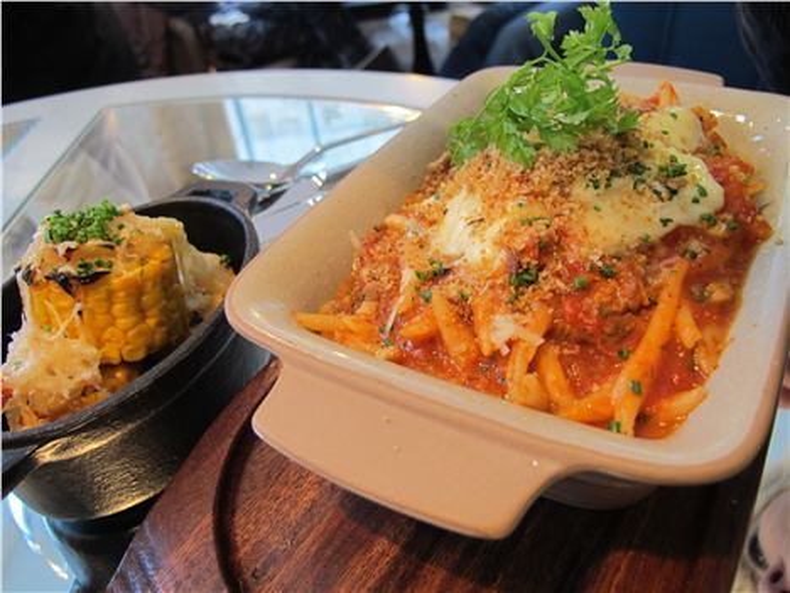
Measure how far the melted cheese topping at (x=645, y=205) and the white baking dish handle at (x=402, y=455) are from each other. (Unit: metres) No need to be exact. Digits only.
0.13
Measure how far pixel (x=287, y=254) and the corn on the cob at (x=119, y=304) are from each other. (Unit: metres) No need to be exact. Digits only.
0.06
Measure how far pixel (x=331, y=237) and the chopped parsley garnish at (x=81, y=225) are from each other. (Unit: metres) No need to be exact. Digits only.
0.09
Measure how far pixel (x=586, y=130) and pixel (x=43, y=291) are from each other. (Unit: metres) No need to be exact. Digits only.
0.20
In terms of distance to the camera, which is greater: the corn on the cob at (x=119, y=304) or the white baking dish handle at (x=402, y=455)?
corn on the cob
